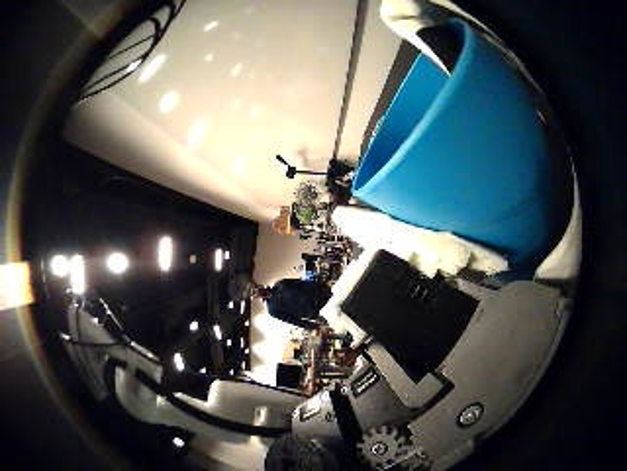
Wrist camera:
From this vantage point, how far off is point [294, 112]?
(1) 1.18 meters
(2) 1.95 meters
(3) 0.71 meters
3
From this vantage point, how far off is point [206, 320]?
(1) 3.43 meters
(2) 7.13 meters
1
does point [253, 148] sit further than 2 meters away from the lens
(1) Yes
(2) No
2
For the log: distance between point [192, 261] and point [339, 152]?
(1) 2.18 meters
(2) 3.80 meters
2
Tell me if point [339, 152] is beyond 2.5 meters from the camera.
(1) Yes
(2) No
2
